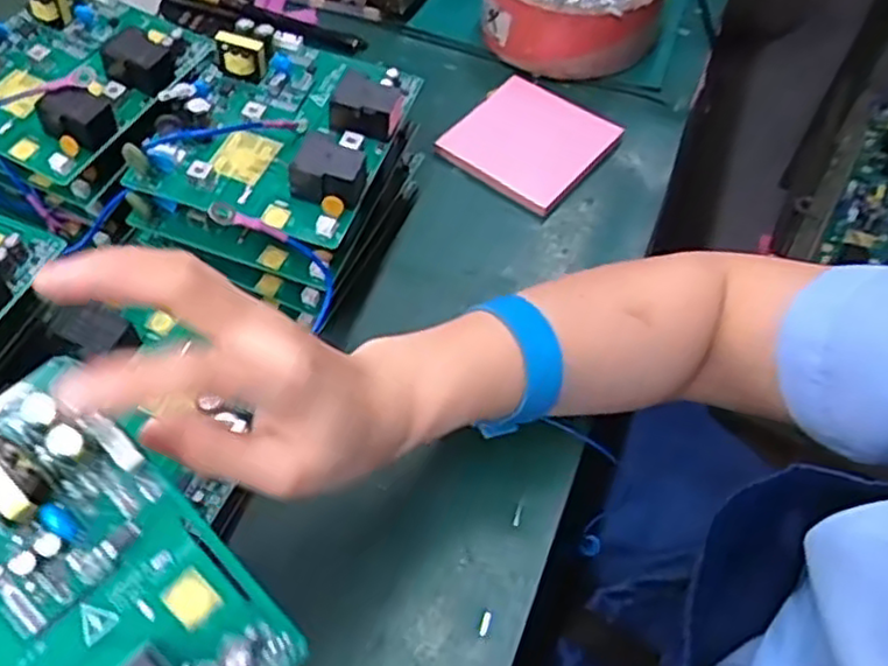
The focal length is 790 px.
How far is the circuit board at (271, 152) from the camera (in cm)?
39.9
